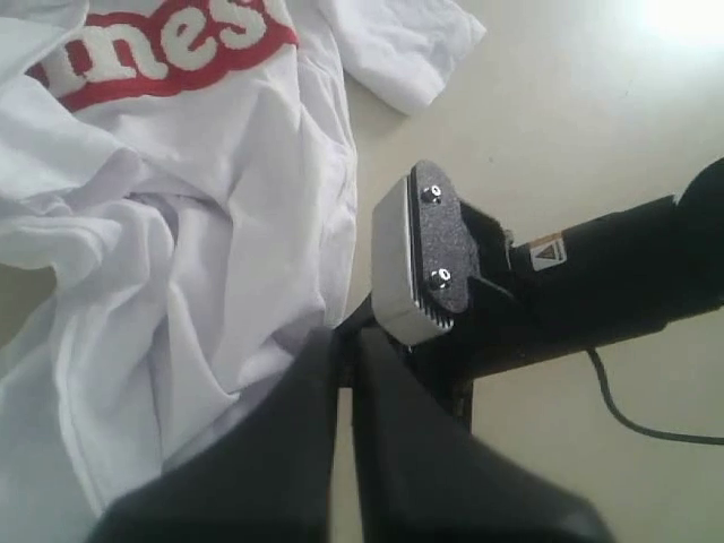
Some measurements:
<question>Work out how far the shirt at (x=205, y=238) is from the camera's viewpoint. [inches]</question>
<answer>about 13.0 in</answer>
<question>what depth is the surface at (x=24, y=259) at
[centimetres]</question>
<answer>about 27.2 cm</answer>
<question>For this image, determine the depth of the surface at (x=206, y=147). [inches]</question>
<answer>about 13.7 in</answer>
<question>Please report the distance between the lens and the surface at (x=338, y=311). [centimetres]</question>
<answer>about 35.9 cm</answer>
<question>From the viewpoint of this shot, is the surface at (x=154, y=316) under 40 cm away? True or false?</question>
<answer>true</answer>
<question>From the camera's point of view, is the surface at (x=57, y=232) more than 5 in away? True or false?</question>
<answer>true</answer>
